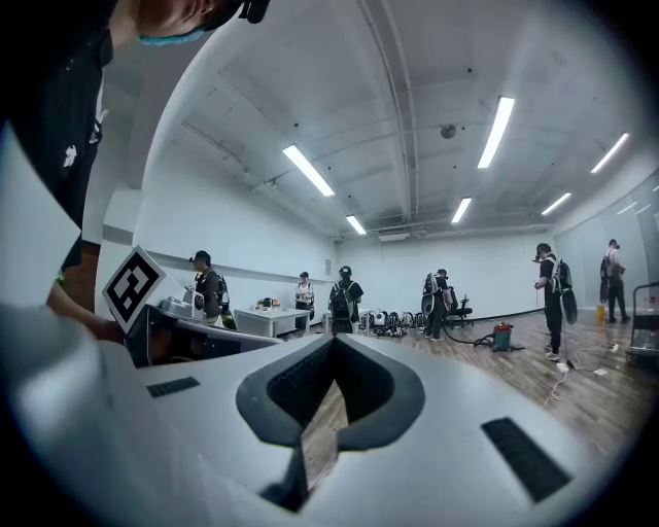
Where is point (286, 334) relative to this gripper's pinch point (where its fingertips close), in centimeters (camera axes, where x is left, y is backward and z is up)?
(111.1, -333.9, -176.5)

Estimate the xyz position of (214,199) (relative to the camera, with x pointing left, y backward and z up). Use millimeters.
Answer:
(1964, -2120, 986)

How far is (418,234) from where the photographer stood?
4.455 meters

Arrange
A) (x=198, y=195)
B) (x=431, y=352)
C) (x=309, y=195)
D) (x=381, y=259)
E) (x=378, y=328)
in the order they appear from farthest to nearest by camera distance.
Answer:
(x=381, y=259) → (x=378, y=328) → (x=309, y=195) → (x=431, y=352) → (x=198, y=195)

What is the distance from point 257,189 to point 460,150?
4.128 metres

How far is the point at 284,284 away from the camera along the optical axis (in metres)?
3.654

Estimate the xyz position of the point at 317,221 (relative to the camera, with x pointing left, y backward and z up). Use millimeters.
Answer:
(454, -4453, 1076)

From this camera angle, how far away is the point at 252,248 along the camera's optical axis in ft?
9.288

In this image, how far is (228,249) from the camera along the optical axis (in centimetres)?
237.1

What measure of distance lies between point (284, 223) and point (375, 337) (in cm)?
350.7

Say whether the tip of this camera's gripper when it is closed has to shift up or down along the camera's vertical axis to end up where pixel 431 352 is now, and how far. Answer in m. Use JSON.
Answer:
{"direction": "down", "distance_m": 1.575}

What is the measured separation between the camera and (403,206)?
3.987 meters

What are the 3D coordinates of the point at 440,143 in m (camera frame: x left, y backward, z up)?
(-1.909, -2.069, 2.057)

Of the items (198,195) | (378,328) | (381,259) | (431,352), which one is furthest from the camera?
(381,259)

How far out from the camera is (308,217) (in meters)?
4.231

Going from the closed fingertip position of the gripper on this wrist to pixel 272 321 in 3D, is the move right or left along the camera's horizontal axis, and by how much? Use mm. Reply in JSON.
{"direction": "left", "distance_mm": 849}

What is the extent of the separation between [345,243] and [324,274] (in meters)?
1.582

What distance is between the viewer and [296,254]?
157.65 inches

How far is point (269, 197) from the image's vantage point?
126.19 inches

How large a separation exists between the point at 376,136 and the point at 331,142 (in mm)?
718

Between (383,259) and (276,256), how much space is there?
3.548m

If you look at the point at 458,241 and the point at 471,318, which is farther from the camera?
the point at 458,241

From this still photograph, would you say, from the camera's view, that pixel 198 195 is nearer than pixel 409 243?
Yes

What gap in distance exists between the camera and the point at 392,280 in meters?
4.942

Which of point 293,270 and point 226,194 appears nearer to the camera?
point 226,194

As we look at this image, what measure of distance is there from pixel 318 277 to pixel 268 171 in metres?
3.341

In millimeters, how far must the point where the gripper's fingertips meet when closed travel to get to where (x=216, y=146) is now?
2803
